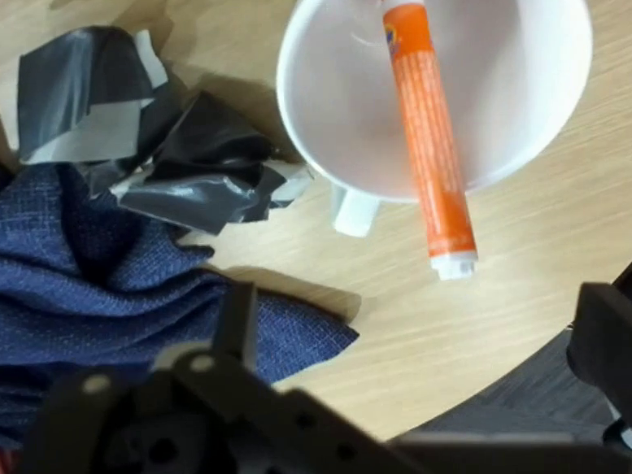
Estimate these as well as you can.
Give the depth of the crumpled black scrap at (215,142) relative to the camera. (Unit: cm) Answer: 28.5
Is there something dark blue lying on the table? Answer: Yes, a dark blue cloth.
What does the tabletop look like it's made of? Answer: Light wood, or a wood-look surface.
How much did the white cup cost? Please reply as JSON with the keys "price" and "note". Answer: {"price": null, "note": "The photo doesn't show what the cup cost, so I can't tell."}
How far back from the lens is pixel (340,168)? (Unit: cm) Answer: 21.0
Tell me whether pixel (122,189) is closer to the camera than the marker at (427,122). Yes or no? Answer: No
